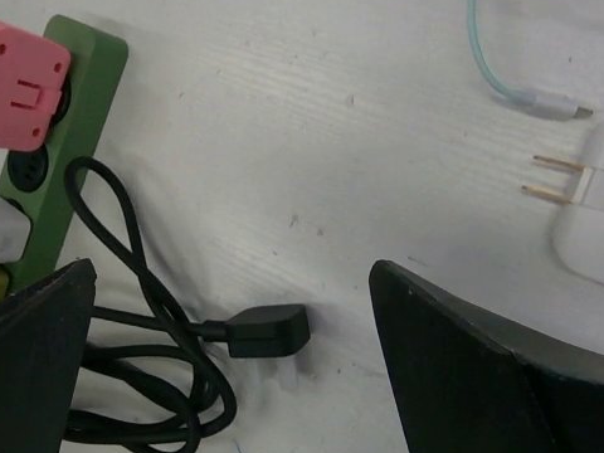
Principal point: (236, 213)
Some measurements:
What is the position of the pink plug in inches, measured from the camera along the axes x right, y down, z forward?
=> [-4.5, -2.9, 10.0]
